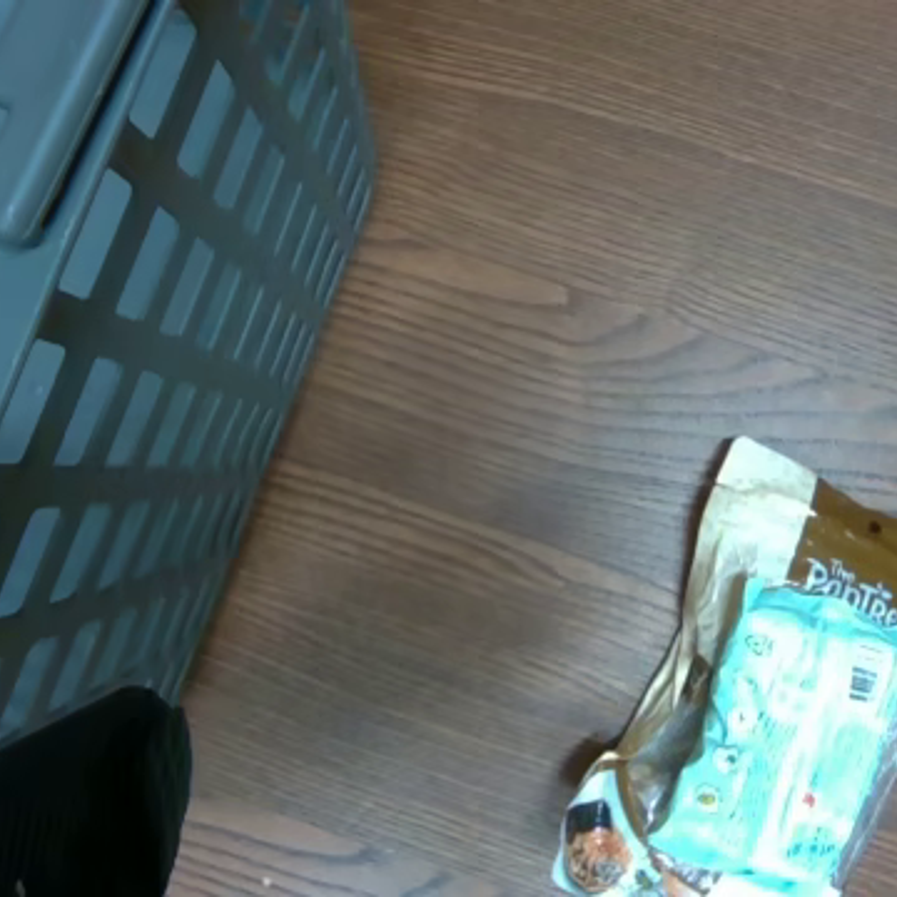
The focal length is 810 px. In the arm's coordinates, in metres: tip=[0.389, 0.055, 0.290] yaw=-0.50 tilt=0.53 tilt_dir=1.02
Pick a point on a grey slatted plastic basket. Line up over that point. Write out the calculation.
Grey slatted plastic basket: at (63, 210)
Spot straight below the gripper: (539, 567)
Offset right in the picture ≈ -0.086 m
Offset up in the picture ≈ 0.077 m
Picture right, in the arm's axes = (cos(yaw), sin(yaw)) = (cos(-0.50), sin(-0.50)) = (0.878, -0.479)
Picture up, in the arm's axes = (-sin(yaw), cos(yaw)) = (0.479, 0.878)
Move = offset right · picture right + offset up · picture up = -0.086 · (0.878, -0.479) + 0.077 · (0.479, 0.878) = (-0.039, 0.109) m
New position = tip + move = (0.389, 0.055) + (-0.039, 0.109) = (0.350, 0.164) m
Length of the move = √((-0.039)² + 0.109²) = 0.116 m
Lined up already (within 0.02 m)? 0.116 ≥ 0.02, so no
